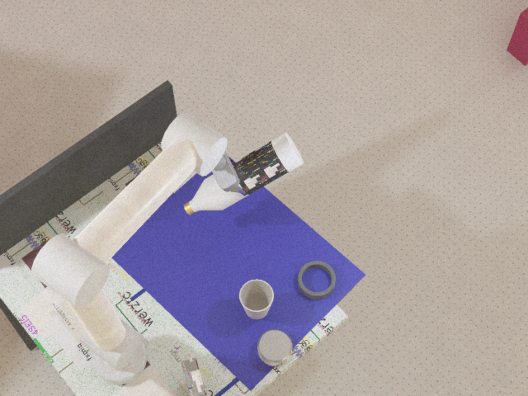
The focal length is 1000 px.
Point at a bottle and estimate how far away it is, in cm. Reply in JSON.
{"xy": [249, 174], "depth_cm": 241.2}
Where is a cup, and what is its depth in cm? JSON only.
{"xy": [256, 298], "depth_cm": 251.4}
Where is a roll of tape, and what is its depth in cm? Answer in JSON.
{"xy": [322, 266], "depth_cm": 253.8}
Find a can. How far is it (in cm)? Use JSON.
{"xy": [275, 347], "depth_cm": 242.4}
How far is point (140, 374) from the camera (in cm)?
242.9
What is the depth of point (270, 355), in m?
2.42
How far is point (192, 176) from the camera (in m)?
2.67
